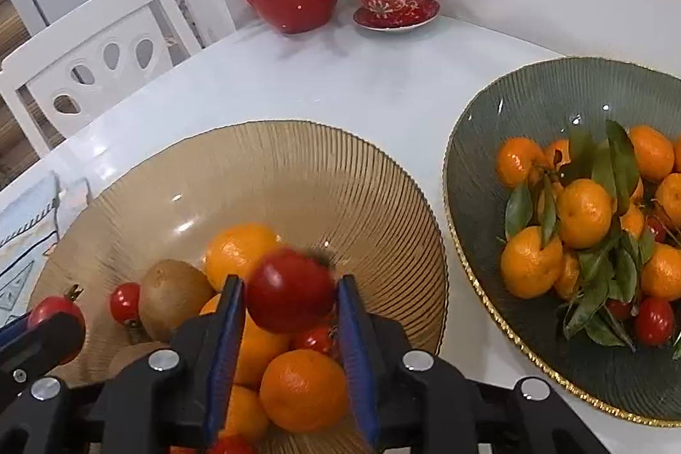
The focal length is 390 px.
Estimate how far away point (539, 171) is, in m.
0.211
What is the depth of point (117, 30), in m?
0.632
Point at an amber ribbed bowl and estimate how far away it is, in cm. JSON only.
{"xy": [323, 187], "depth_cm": 26.8}
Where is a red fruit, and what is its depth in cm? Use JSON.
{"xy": [291, 291], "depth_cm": 11.2}
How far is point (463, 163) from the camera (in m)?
0.216
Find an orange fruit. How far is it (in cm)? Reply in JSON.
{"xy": [302, 394], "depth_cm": 16.4}
